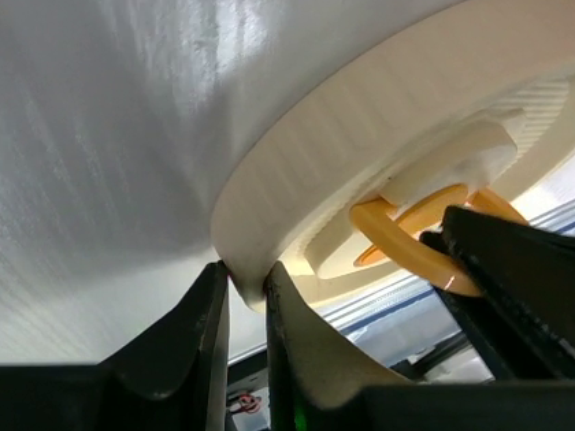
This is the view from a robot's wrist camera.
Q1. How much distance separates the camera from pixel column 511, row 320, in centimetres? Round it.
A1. 12

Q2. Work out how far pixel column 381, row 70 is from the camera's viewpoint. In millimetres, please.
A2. 102

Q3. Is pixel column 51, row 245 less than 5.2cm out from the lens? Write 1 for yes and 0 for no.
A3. 0

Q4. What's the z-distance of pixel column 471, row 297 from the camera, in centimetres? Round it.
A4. 13

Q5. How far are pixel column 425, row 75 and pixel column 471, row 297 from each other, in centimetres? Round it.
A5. 6

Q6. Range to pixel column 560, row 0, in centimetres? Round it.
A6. 11

